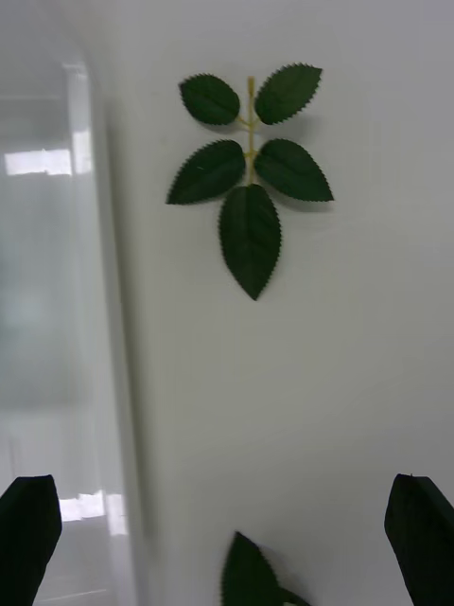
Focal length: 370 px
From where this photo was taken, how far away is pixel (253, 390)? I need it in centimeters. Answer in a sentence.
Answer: From where the picture was taken, pixel (253, 390) is about 25.9 cm away.
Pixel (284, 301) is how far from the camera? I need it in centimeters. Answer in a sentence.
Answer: The range from the camera to pixel (284, 301) is 26.1 cm.
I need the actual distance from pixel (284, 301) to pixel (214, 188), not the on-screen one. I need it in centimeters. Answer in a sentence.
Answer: The 3D distance between pixel (284, 301) and pixel (214, 188) comes to 9.1 cm.
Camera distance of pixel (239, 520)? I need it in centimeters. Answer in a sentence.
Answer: From where the picture was taken, pixel (239, 520) is about 25.9 cm away.
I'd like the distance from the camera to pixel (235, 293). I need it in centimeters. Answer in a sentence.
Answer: The distance from the camera to pixel (235, 293) is 25.7 cm.
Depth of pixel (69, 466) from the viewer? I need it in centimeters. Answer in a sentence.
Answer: From the viewpoint of this photo, pixel (69, 466) is 23.7 cm away.
